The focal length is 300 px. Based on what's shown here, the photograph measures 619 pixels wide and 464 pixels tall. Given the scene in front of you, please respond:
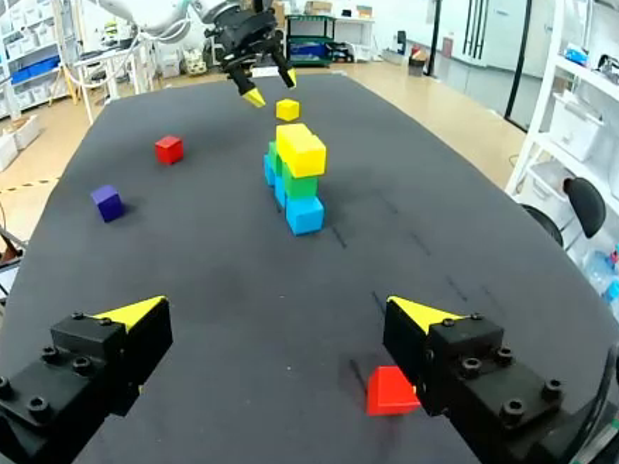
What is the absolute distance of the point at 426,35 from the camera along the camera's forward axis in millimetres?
3671

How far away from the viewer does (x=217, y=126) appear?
0.493m

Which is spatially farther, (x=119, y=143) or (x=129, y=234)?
(x=119, y=143)

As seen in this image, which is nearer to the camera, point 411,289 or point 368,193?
point 411,289

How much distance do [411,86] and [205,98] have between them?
137.02 inches

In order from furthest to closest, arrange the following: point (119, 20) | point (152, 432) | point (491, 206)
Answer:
point (119, 20), point (491, 206), point (152, 432)

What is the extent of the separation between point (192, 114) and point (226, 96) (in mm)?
114

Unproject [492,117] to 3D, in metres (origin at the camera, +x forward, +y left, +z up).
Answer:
(2.858, -2.206, 1.271)

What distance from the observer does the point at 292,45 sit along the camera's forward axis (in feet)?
11.556

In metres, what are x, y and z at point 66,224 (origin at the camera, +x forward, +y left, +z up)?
(0.287, 0.306, -0.001)

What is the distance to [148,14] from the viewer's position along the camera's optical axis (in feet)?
1.172

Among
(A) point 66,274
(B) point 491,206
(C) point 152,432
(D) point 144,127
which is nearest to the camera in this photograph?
(C) point 152,432

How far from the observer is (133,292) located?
0.239 m

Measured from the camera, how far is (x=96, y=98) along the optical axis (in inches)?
108.34

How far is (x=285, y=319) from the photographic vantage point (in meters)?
0.239

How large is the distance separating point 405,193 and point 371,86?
3307mm

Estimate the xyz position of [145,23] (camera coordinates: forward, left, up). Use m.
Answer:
(0.366, 0.283, 0.359)

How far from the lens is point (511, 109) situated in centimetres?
279.5

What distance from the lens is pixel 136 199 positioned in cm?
33.4

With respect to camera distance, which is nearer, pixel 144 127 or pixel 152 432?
pixel 152 432

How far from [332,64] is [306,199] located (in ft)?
14.375

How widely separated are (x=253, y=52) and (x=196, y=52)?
361.2 cm

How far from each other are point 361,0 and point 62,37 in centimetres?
456.0
